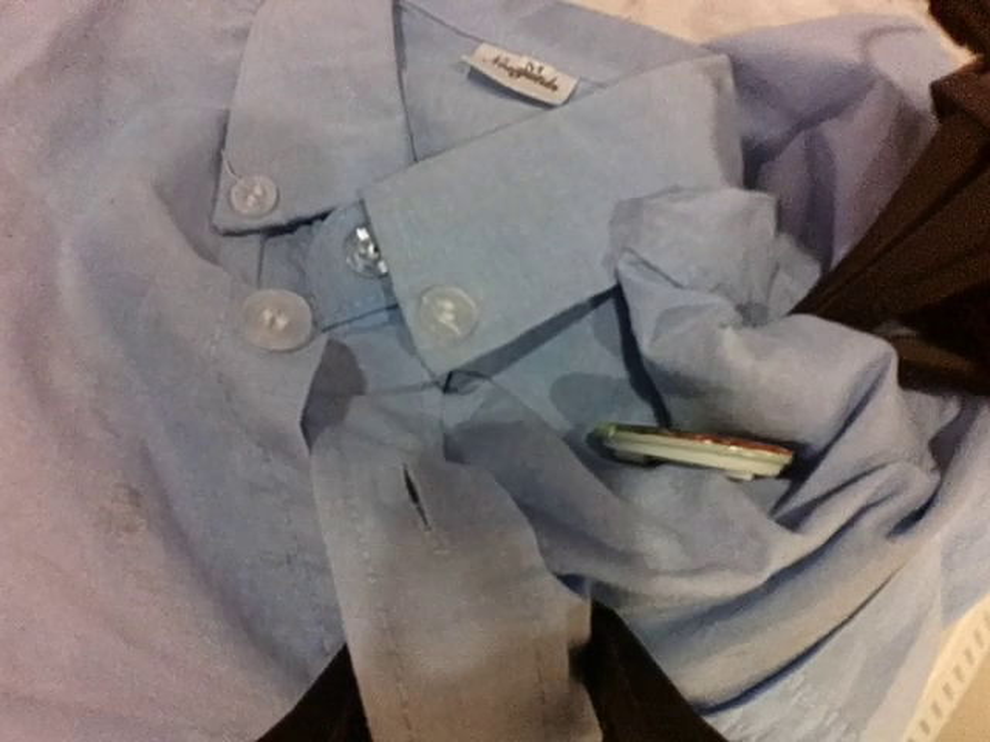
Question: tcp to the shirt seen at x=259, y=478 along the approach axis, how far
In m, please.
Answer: I'd say 0.025 m.

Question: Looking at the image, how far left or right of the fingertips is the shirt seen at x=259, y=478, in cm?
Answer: It comes to 5.2 cm left.

